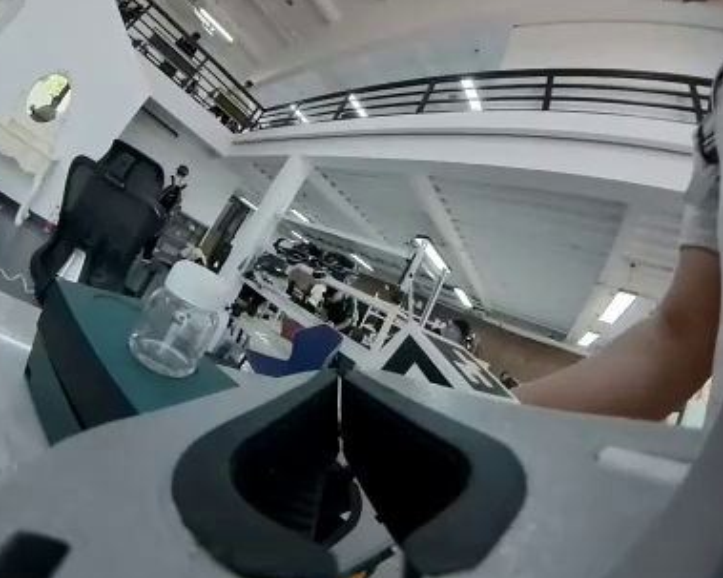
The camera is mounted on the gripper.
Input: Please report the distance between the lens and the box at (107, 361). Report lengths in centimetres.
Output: 20
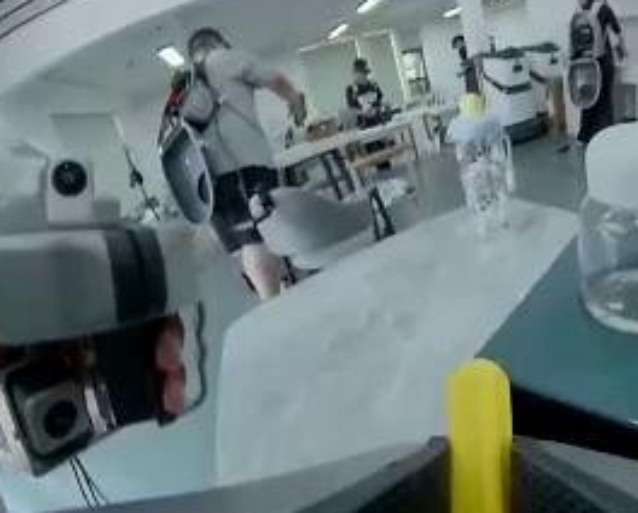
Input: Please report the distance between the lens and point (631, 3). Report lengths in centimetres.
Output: 223
